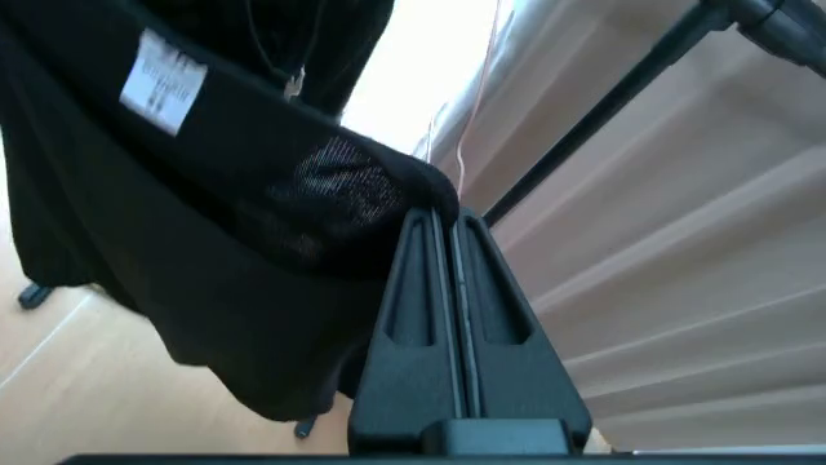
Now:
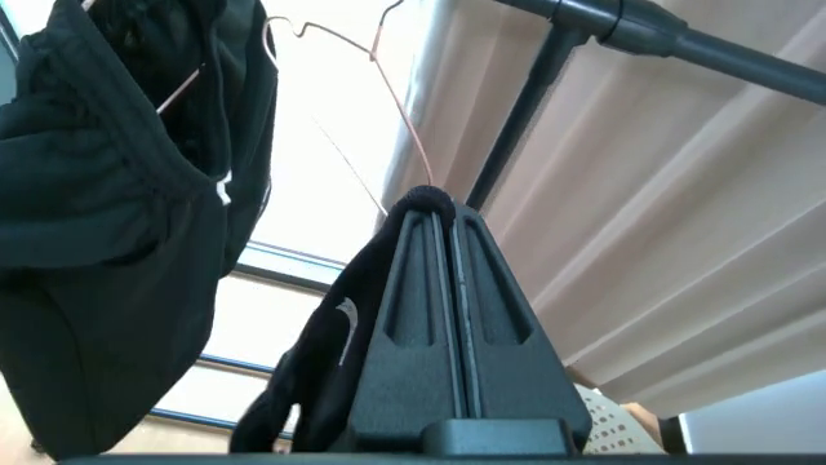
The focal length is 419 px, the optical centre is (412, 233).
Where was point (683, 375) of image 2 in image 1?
[655, 413]
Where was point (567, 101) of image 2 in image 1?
[645, 107]
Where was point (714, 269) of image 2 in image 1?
[731, 315]
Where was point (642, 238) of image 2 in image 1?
[668, 267]
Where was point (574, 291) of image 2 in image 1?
[582, 301]
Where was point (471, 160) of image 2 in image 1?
[530, 140]
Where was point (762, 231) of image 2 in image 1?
[793, 291]
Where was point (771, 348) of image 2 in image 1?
[750, 411]
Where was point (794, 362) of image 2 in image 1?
[767, 431]
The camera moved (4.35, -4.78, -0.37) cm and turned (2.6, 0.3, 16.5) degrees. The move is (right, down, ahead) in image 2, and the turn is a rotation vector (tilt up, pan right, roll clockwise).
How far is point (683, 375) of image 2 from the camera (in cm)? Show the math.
Match in image 1: (655, 413)
Lens distortion: small
Without the rotation = (655, 413) rotated by (-2.6, -0.3, -16.5) degrees = (700, 357)
Shift in y = 357 - 375 = -18 px
Pixels from centre = 357 - 233 = 124 px
Depth = (focal length * move down - pixels from centre * move ahead) / shift = (419 * (-4.78) - 124 * (-0.37)) / (-18) = (-2002.82 - (-45.88)) / (-18) = -1956.94 / (-18) = 108.7 cm
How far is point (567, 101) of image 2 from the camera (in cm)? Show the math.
Match in image 1: (645, 107)
Lens distortion: small
Without the rotation = (645, 107) rotated by (-2.6, -0.3, -16.5) degrees = (597, 68)
Shift in y = 68 - 101 = -33 px
Pixels from centre = 68 - 233 = -165 px
Depth = (focal length * move down - pixels from centre * move ahead) / shift = (419 * (-4.78) - (-165) * (-0.37)) / (-33) = (-2002.82 - 61.05) / (-33) = -2063.87 / (-33) = 62.5 cm
